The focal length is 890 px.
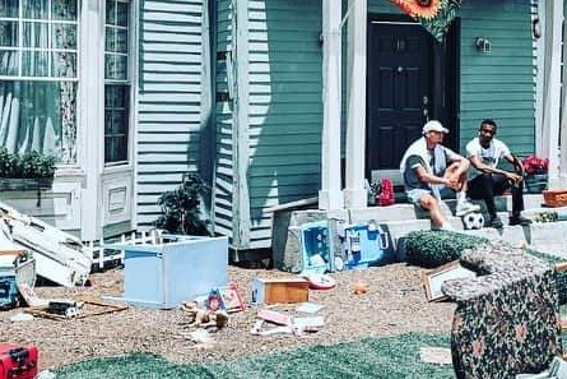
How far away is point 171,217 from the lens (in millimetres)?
11387

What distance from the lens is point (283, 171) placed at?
11.3 metres

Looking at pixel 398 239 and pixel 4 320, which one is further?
pixel 398 239

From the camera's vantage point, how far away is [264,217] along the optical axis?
36.6 ft

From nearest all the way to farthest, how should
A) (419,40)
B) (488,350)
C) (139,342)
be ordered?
(488,350) → (139,342) → (419,40)

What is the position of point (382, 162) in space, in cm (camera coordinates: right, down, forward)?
(141, -39, 1256)

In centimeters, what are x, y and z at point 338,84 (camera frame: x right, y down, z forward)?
(66, -127, 1064)

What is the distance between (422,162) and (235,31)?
9.35 ft

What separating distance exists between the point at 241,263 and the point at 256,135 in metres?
1.61

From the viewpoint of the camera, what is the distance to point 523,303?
6106 mm

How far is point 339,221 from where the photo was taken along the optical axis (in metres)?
10.3

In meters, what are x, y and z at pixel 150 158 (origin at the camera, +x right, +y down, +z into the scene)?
(-1.70, -0.40, 11.35)

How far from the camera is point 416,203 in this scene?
10697mm

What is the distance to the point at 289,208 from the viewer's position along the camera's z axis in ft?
36.4

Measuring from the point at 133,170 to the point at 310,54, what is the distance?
107 inches

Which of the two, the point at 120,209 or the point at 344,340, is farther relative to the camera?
the point at 120,209

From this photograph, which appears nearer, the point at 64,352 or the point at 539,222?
the point at 64,352

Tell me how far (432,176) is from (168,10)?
3979mm

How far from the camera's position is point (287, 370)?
644cm

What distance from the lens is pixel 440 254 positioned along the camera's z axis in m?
9.65

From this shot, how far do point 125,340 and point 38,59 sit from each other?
4.21 m

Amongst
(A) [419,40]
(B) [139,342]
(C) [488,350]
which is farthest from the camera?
(A) [419,40]

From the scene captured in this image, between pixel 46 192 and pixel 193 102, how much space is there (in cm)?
242
